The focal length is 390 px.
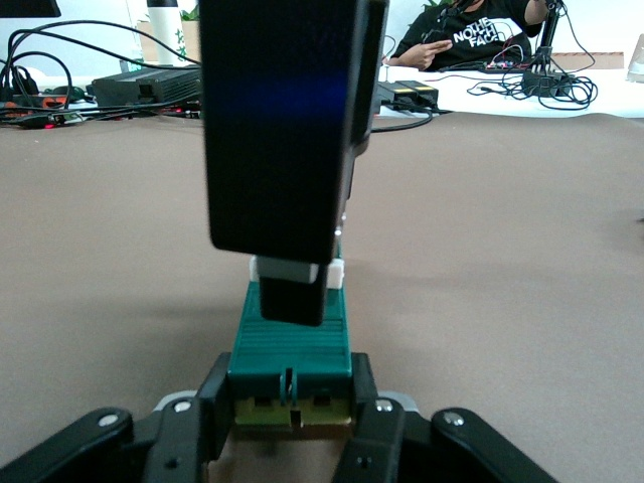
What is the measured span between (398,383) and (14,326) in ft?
0.64

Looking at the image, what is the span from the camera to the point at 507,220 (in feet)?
0.96

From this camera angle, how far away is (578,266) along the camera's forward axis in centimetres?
23.8

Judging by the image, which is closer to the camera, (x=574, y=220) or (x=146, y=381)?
(x=146, y=381)

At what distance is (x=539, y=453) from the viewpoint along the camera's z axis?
13.6 cm

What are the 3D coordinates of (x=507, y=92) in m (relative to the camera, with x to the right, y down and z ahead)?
(0.373, -0.314, 0.790)

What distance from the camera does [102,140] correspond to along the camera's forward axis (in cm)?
51.4

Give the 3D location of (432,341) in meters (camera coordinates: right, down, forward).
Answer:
(0.051, 0.045, 0.185)

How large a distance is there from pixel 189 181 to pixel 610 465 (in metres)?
0.36

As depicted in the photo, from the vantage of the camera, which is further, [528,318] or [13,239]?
[13,239]

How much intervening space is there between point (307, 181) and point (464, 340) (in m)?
0.14

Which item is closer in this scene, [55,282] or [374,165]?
[55,282]

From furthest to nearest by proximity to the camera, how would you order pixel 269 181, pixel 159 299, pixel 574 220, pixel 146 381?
1. pixel 574 220
2. pixel 159 299
3. pixel 146 381
4. pixel 269 181

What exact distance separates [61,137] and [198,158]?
0.25 metres

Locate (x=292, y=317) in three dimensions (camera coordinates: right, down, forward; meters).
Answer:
(-0.011, 0.023, 0.128)

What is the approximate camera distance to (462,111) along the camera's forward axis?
637 mm

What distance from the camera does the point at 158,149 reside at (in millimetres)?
472

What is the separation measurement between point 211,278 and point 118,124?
0.48 m

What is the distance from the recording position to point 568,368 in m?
0.17

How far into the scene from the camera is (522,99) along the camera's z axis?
73.3 cm

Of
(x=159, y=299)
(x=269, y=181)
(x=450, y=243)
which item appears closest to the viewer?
(x=269, y=181)

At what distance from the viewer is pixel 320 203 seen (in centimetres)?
8.7

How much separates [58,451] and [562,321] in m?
0.21
